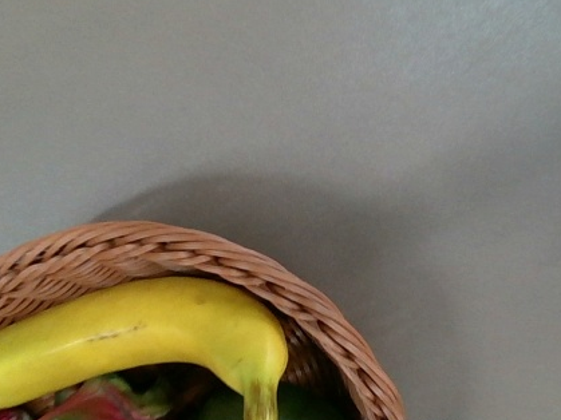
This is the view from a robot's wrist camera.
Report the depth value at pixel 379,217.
I'd estimate 271 millimeters.

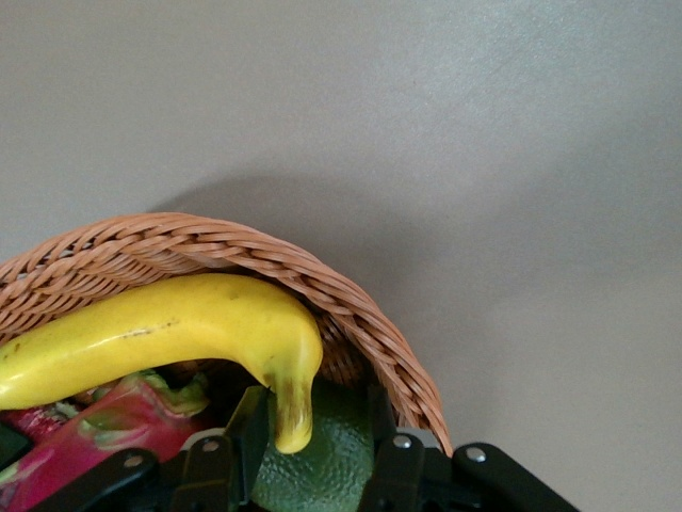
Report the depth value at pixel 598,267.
I'd estimate 221 millimeters.

